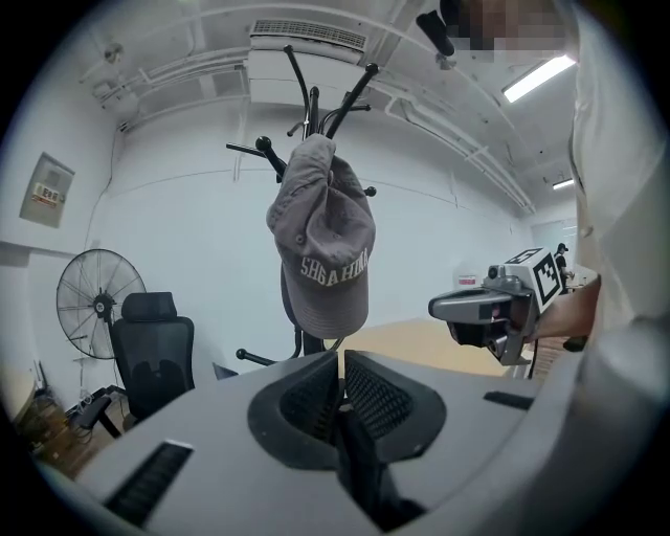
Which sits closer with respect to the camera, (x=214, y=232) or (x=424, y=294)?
(x=214, y=232)

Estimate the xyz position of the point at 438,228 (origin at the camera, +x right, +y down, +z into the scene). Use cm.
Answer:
(123.9, -50.1, 169.1)

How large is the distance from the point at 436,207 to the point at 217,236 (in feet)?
7.71

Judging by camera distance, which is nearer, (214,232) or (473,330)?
(473,330)

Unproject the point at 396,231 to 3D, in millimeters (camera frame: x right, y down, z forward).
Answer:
(610, -387, 1519)

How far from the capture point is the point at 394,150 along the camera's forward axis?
5.310ft

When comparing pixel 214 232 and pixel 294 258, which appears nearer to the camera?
pixel 294 258

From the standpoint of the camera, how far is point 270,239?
1.19 metres

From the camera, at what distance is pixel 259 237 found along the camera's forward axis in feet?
3.83

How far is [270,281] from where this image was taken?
1.17m

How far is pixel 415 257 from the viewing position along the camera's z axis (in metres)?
1.56

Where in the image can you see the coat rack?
[311,106]

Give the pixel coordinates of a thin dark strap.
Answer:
[356,476]

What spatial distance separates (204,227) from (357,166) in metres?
1.53

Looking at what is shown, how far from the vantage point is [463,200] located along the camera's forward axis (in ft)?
6.24

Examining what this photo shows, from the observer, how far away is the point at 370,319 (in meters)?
1.36

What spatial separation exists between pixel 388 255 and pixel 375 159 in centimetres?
110.3

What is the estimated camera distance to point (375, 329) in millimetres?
1280

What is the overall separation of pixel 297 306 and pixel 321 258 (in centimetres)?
11.1
